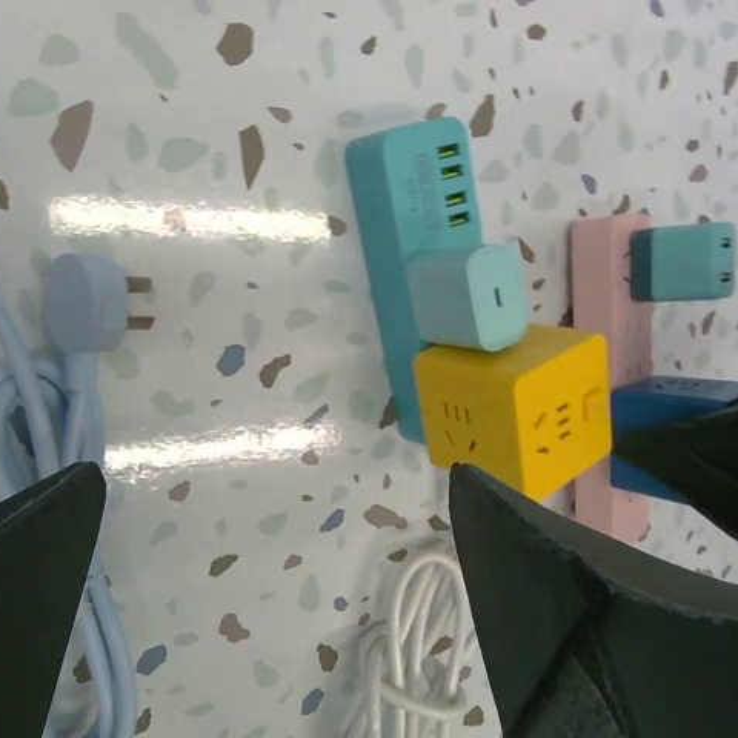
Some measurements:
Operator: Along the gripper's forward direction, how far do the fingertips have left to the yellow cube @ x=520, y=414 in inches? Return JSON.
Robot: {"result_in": 2.4}
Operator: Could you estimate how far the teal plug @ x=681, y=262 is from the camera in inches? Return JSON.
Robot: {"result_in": 13.1}
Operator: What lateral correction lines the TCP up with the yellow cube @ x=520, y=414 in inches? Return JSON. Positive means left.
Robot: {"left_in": -3.6}
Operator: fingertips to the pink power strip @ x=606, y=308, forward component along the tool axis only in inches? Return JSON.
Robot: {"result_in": 7.1}
